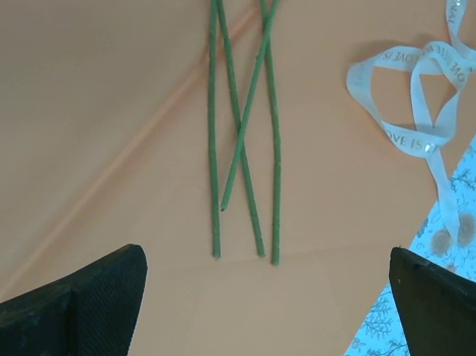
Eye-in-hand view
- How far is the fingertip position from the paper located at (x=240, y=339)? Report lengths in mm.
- The gap is 220 millimetres.
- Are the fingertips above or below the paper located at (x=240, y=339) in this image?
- The fingertips appear above the paper located at (x=240, y=339) in the image.
